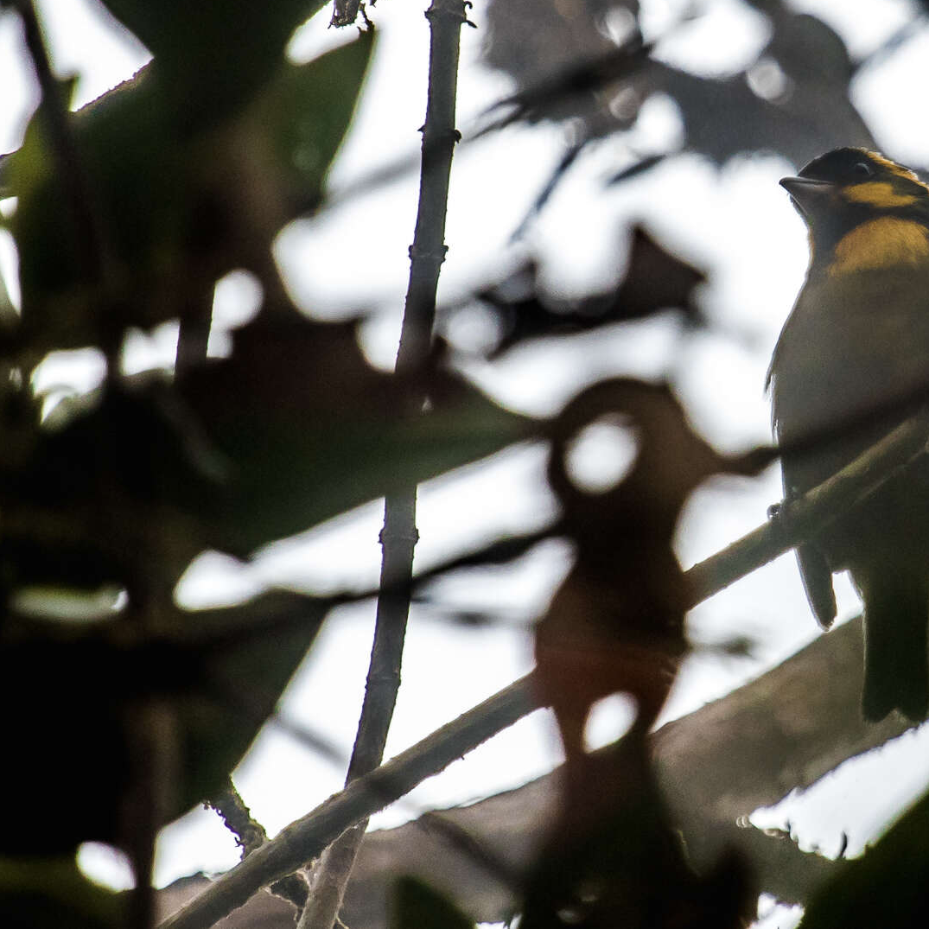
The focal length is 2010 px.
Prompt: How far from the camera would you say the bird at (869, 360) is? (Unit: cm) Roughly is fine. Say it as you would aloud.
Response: Forty-nine centimetres

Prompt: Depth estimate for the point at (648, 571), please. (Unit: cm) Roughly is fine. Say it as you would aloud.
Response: Ten centimetres

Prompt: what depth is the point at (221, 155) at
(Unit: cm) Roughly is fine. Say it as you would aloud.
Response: Eleven centimetres

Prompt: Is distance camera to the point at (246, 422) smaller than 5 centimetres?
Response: No

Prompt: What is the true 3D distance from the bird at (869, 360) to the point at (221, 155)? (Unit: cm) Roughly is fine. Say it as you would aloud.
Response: Thirty-eight centimetres

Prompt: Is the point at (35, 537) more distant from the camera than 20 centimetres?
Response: No

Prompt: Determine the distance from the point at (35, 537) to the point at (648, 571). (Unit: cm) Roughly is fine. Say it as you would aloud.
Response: Three centimetres

